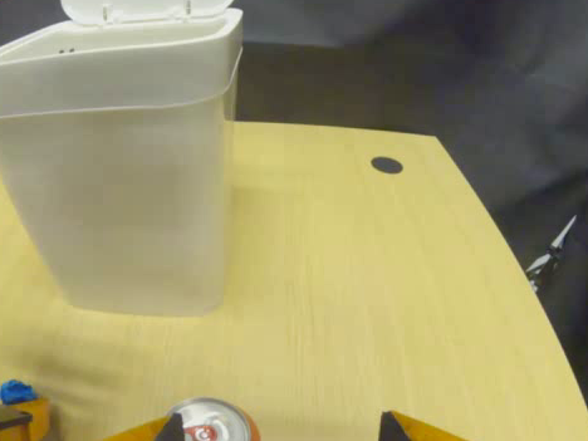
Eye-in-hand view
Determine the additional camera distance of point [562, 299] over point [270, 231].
34.4 cm
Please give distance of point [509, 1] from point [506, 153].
36.0 cm
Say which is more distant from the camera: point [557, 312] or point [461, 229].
Point [557, 312]
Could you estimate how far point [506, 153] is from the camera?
74.2 cm
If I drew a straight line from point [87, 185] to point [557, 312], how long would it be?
109.2 cm
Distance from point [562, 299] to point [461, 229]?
59.0 cm
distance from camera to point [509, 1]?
53.0 cm
